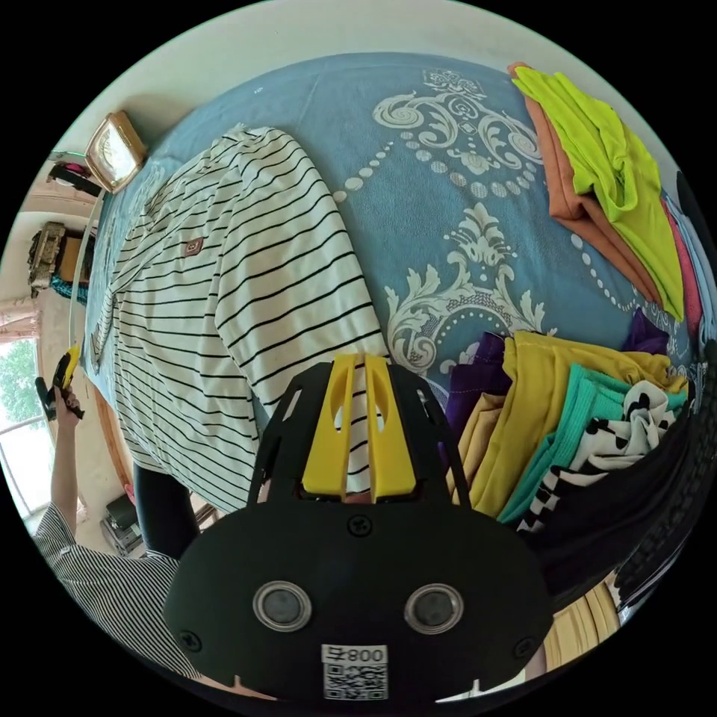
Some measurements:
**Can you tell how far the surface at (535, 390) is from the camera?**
14.3 centimeters

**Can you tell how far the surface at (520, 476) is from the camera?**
14.0 centimeters

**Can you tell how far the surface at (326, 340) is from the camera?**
23.2 centimeters

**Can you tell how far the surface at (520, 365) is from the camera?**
15.7 centimeters

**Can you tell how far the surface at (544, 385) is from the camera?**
13.9 centimeters

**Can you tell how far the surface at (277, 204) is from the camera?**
22.4 centimeters

